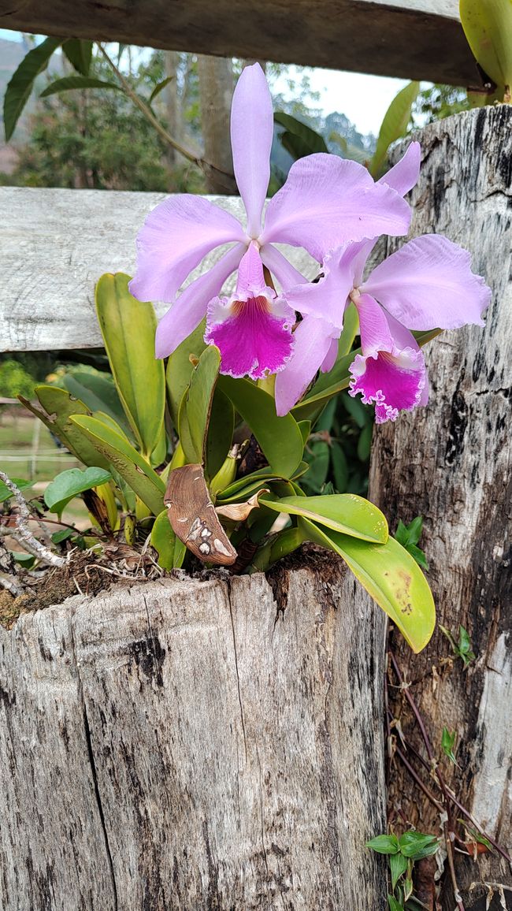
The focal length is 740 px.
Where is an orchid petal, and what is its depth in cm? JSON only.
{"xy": [251, 141], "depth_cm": 42.9}
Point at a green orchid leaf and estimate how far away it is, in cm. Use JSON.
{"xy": [132, 358], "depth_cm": 55.9}
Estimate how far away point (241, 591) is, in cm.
47.1
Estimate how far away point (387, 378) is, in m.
0.456
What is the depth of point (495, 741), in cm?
55.3
